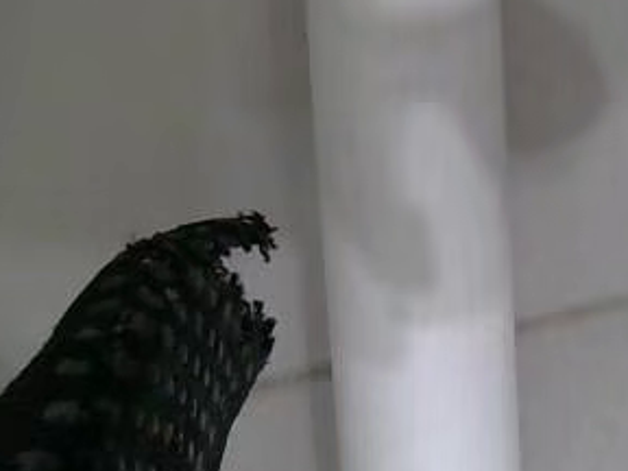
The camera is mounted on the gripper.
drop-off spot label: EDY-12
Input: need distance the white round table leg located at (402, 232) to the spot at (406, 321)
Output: about 16mm
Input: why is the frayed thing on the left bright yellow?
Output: it isn't yellow, it's black with some lighter flecks.
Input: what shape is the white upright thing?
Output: a long, round cylinder
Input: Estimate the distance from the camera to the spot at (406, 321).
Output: about 150mm
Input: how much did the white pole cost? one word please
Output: unknown
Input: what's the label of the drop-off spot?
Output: it's EDY-12
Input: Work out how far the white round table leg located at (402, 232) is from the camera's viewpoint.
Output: about 147mm
